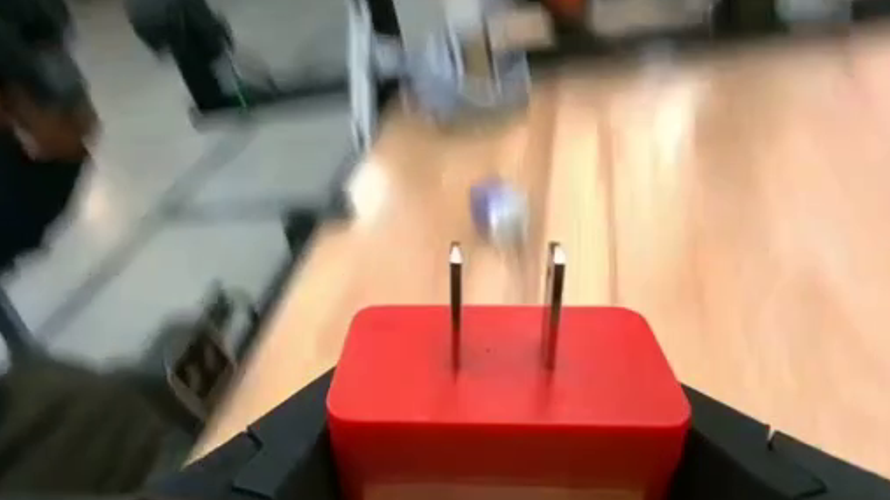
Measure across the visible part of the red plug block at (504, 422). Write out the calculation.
Real size ~ 4.5 cm
Edge pixels: (329, 422), (689, 422)
Size in pixels = 689 - 329 = 360 px
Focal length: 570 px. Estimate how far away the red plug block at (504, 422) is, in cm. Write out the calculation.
Depth = focal length * real size / size in pixels = 570 * 4.5 / 360 = 7.1 cm
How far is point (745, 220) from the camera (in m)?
0.360
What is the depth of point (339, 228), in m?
0.459
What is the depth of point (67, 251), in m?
2.299
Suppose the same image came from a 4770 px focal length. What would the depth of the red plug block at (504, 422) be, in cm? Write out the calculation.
Depth = focal length * real size / size in pixels = 4770 * 4.5 / 360 = 59.6 cm
